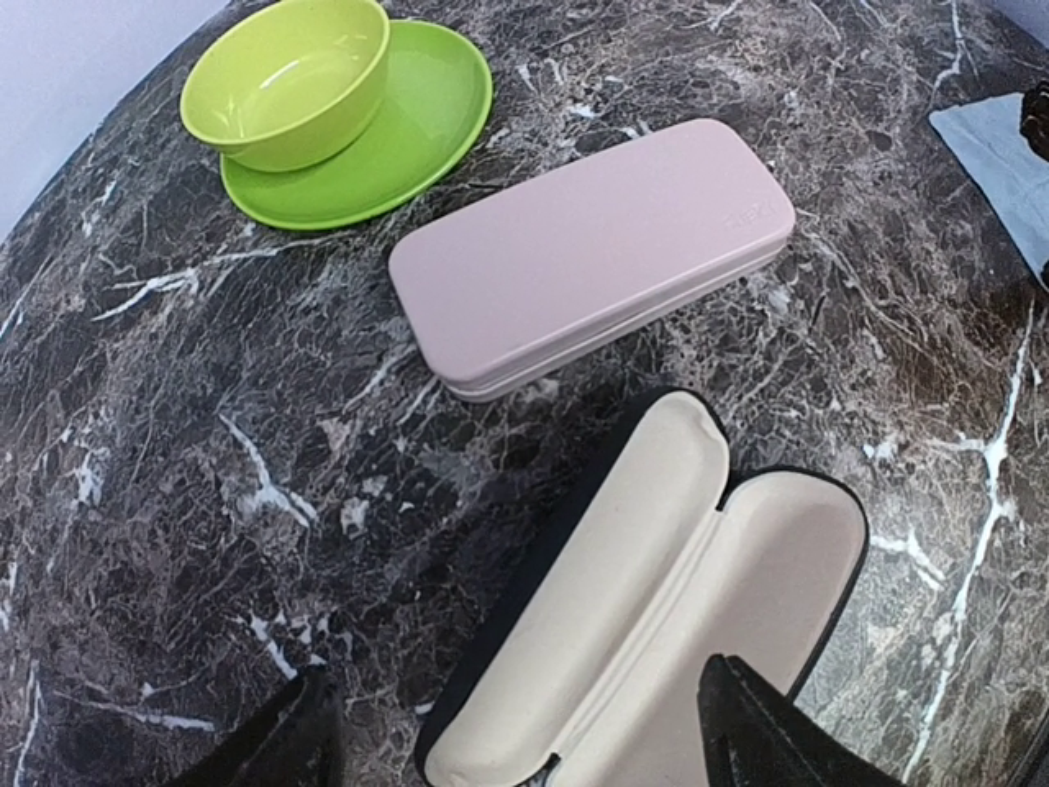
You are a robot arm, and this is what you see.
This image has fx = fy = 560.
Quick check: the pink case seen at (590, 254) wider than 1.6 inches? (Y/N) Y
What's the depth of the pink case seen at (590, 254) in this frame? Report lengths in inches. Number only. 8.1
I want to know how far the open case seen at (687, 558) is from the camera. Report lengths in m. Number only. 0.192
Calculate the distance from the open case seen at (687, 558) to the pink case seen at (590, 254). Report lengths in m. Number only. 0.118
